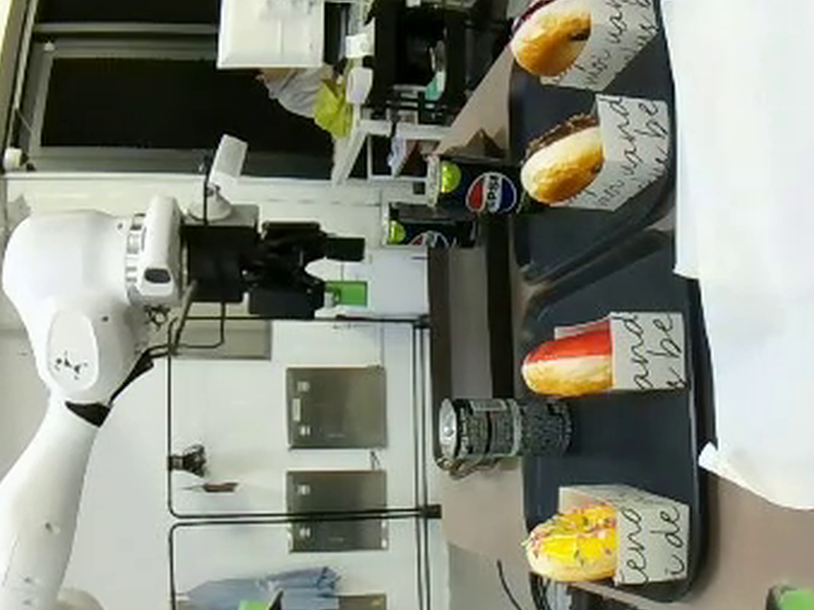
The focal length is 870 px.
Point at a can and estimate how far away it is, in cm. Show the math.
Position in the image: (411, 226)
Edge pixels: (385, 225), (476, 225)
Span in the image = 476 - 385 = 91 px
True span ~ 11.0 cm
Distance from the camera = focal length * true span / span in the image = 870 * 11.0 / 91 = 105.2 cm
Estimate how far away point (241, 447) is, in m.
3.461
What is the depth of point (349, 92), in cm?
248.8
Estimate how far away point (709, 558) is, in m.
0.557
